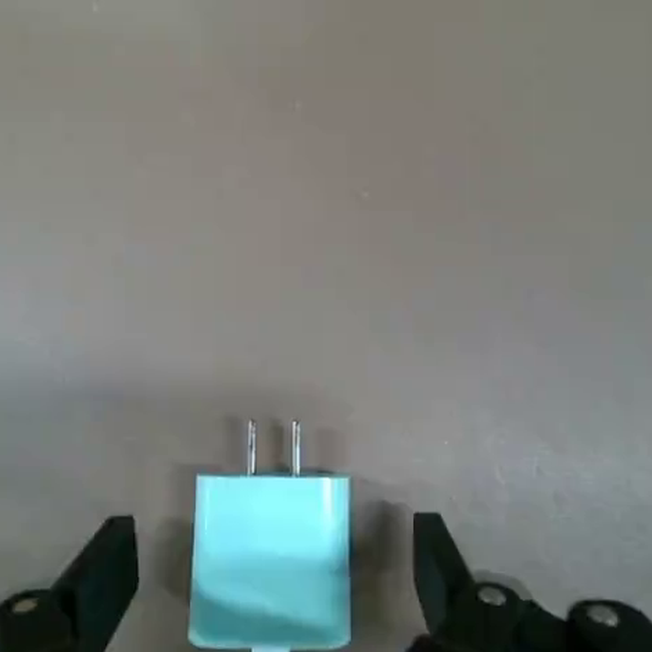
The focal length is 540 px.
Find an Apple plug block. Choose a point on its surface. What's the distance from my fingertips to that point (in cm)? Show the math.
Where the fingertips would meet: at (278, 523), depth ≈ 15.6 cm
Apple plug block: at (272, 568), depth ≈ 14.0 cm
Forward = object depth − fingertip depth = 14.0 − 15.6 = -1.6 cm
Right of the fingertips ≈ -0.1 cm
Down from the fingertips ≈ 0.6 cm
Straight-line distance = √(forward² + right² + down²) = √((-1.6)² + (-0.1)² + 0.6²) = 1.7 cm
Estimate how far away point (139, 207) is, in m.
0.19
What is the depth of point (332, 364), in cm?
17.4
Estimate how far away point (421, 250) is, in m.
0.18
